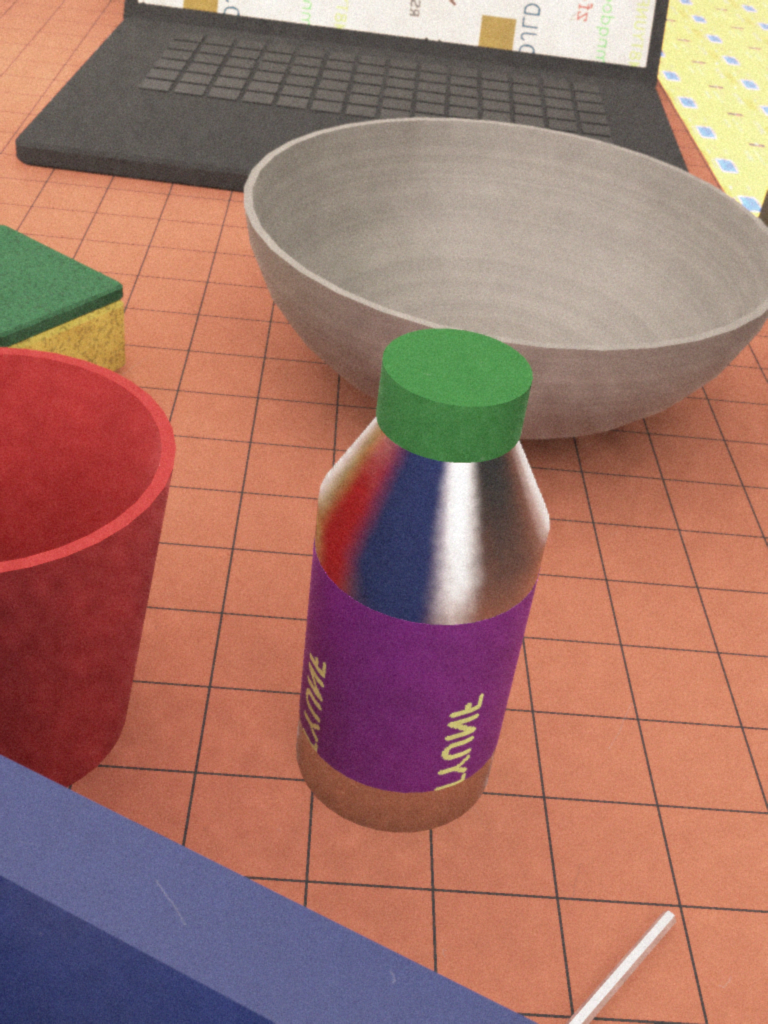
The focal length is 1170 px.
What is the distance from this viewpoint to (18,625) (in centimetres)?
23.1

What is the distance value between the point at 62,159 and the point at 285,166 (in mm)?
172

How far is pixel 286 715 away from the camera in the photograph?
0.307 meters

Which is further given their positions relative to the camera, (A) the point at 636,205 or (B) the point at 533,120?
(B) the point at 533,120

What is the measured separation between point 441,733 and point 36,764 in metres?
0.093

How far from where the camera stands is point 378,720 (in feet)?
0.849

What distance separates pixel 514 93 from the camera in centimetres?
70.4

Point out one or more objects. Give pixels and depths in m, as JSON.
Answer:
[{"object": "bottle", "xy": [421, 586], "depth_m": 0.234}, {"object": "bowl", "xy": [511, 259], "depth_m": 0.503}]

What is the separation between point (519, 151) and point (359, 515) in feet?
1.019

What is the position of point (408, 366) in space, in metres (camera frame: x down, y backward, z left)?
(-0.028, -0.229, -0.005)

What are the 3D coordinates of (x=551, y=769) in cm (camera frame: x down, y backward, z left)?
(6.6, -30.2, -4.3)

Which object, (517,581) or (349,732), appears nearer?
(517,581)

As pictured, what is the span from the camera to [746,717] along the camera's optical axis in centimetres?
32.4

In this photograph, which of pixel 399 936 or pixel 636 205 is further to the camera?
pixel 636 205

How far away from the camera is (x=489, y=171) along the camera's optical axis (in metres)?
0.502

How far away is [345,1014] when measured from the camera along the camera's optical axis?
11.6 centimetres

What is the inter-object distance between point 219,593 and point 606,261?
24.4 centimetres

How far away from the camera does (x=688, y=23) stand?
3.508m
